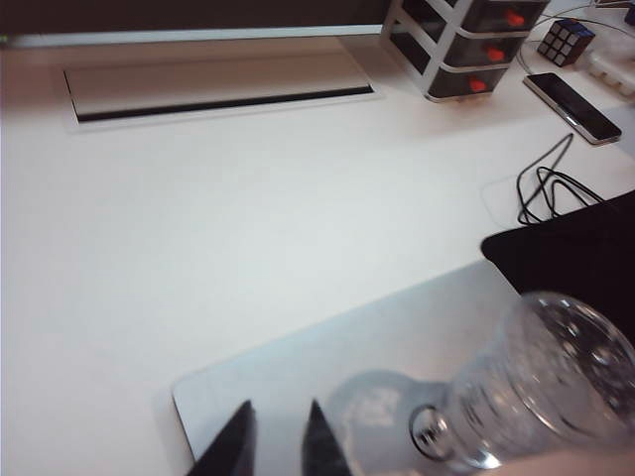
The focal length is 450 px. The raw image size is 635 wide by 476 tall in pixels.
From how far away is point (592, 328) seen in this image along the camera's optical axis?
10.52 inches

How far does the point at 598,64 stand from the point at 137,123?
2.547 feet

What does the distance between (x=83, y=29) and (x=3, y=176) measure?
0.212 metres

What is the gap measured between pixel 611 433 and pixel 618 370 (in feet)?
0.130

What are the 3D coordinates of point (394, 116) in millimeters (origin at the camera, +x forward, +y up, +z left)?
(600, 163, -91)

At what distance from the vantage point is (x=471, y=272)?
1.445ft

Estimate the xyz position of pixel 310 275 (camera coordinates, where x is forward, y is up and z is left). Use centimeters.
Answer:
(41.6, -3.3, 1.5)

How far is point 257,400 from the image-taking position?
31.9 centimetres

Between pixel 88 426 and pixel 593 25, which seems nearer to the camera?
pixel 88 426

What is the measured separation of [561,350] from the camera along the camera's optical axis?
253 mm

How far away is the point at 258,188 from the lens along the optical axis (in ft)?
1.523

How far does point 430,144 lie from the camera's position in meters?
0.583

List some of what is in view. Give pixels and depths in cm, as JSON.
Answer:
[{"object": "laptop", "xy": [397, 337], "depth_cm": 37.6}, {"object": "cup", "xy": [542, 387], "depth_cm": 23.7}, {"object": "phone", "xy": [574, 94], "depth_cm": 74.0}]

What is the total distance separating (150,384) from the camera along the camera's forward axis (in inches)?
12.83

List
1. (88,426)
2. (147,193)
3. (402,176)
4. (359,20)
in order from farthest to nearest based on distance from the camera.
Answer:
(359,20) > (402,176) > (147,193) > (88,426)

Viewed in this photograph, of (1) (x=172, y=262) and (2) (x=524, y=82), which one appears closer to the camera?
(1) (x=172, y=262)

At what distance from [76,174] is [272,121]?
0.711 feet

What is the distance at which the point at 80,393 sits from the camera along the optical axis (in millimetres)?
311
